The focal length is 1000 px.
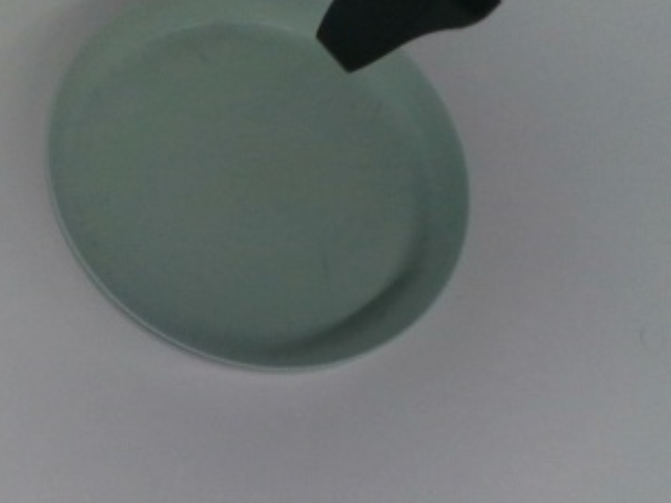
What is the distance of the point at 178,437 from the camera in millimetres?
397

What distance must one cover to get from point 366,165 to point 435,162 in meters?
0.03

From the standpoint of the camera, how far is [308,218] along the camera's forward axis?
0.45 metres

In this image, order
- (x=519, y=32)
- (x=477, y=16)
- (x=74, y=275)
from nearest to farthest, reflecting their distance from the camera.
(x=477, y=16), (x=74, y=275), (x=519, y=32)

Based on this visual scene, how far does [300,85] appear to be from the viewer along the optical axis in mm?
472

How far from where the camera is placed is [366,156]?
1.533 feet

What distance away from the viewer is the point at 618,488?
1.462 feet

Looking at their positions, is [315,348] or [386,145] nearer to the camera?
[315,348]

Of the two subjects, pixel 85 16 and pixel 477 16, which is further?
pixel 85 16

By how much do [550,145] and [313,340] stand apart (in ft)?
0.56

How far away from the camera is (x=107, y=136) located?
43.4 centimetres

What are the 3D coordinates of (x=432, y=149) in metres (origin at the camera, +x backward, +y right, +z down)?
(-0.473, 0.046, -0.048)

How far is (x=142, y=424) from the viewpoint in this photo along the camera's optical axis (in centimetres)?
39.5

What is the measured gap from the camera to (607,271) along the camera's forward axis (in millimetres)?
488

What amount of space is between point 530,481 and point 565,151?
0.17 m

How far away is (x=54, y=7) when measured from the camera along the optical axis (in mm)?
456

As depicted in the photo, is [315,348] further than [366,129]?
No

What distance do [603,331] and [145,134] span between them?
0.23 m

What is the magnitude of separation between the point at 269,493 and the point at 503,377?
120 millimetres

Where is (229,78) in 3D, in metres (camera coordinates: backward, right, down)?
(-0.463, -0.049, -0.080)

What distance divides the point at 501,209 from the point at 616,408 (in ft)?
0.35

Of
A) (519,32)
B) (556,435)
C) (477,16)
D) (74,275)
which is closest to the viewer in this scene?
(477,16)

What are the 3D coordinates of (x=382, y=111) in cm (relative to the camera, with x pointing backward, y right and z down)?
(-47.7, 2.2, -6.6)
